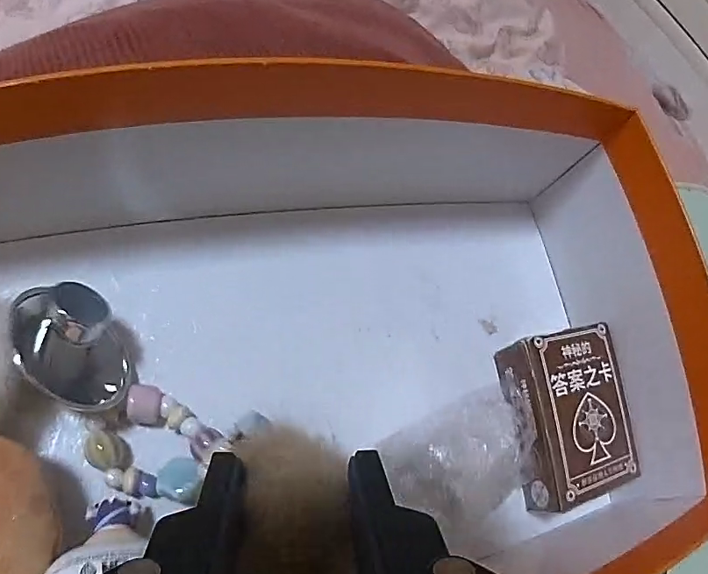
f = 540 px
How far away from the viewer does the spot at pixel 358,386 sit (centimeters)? 15.5cm
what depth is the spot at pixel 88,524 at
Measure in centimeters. 11.1cm
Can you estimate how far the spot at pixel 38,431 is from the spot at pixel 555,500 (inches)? 5.8in
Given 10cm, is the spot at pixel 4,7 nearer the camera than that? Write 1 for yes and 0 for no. 0
